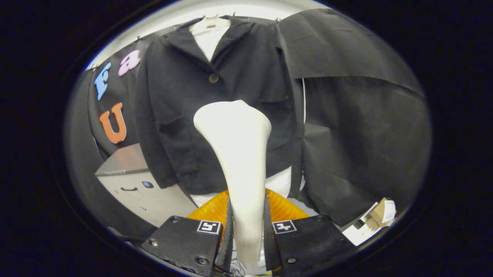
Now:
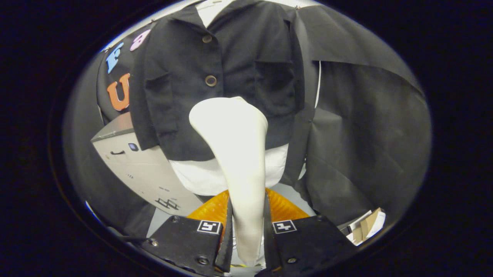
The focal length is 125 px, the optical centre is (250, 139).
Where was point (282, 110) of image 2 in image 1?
[283, 141]
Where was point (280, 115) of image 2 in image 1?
[283, 145]
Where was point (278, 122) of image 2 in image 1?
[282, 151]
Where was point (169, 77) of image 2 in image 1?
[183, 120]
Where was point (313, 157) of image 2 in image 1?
[309, 168]
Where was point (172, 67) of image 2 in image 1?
[183, 110]
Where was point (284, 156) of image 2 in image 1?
[288, 176]
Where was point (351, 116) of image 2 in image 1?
[338, 126]
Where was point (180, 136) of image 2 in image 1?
[202, 175]
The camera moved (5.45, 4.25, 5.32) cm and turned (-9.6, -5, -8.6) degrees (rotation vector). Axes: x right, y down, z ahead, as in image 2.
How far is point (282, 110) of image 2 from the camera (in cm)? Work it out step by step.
Same point in image 1: (283, 141)
Lens distortion: too large to triangulate
Depth by eye ~ 27.4 cm
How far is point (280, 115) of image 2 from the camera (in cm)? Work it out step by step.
Same point in image 1: (283, 145)
Lens distortion: too large to triangulate
Depth by eye ~ 27.8 cm
